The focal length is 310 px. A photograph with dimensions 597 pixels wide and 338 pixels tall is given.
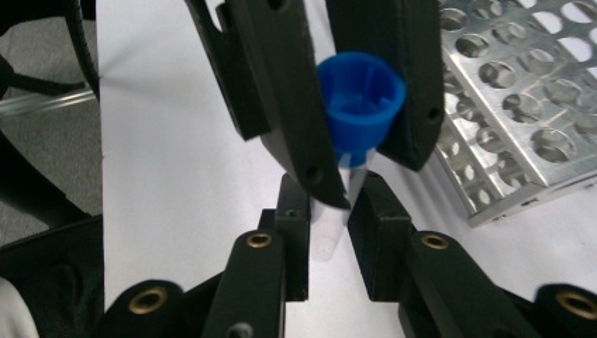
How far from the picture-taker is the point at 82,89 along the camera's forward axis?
3.788 feet

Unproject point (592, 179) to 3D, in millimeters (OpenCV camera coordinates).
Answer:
(169, 6, 175)

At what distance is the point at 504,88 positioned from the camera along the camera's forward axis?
163 millimetres

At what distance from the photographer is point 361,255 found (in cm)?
8.7

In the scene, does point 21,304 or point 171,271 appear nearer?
point 171,271

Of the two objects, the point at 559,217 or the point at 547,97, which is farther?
the point at 559,217

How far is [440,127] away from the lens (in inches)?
2.50

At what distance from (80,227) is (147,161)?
261mm

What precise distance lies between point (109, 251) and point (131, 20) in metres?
0.236

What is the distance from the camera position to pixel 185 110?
0.856 feet

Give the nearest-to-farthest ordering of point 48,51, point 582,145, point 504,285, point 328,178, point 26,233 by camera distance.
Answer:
point 328,178
point 582,145
point 504,285
point 26,233
point 48,51

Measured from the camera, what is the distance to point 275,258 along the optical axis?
0.063 m

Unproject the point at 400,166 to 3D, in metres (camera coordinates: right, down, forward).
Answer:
(0.075, -0.001, 0.226)

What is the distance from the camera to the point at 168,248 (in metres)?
0.212

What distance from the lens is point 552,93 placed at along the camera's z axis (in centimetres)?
15.9

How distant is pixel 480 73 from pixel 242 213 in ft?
0.563

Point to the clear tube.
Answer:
(331, 226)

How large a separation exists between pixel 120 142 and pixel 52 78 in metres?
1.314
